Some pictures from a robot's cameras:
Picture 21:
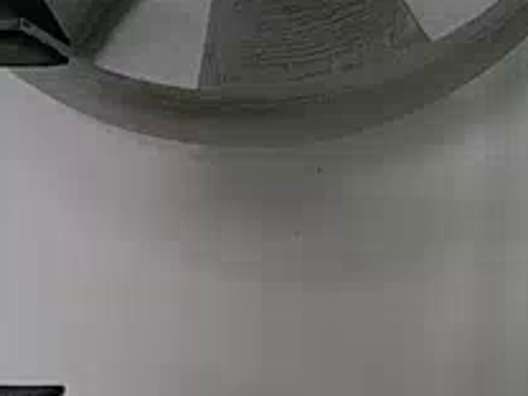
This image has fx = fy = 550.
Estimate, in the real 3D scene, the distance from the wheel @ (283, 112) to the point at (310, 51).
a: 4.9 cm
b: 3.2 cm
a
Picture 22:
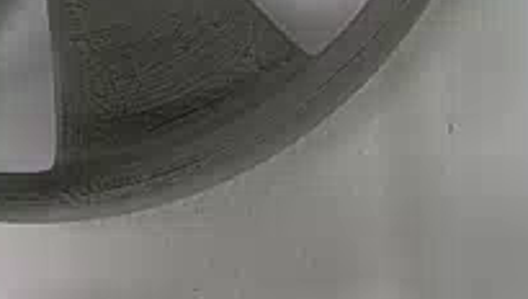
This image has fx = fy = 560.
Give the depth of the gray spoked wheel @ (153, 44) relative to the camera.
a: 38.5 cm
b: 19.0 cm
b
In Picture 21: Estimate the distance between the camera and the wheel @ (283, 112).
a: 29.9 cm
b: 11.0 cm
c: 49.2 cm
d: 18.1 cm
d
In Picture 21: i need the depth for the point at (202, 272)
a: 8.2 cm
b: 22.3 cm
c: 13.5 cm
b
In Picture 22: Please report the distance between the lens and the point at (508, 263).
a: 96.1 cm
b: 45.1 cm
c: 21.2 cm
c
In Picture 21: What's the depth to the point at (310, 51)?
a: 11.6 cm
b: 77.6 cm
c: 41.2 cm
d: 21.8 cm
d
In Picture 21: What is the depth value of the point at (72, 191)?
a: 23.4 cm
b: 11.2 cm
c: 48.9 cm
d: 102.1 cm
a
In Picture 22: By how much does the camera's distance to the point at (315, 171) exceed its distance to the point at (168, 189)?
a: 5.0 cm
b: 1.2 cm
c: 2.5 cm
a
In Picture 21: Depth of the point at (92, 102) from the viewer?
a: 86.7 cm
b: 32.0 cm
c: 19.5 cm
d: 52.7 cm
c
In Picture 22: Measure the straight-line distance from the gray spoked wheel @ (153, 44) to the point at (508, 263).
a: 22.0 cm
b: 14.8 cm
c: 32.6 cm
b
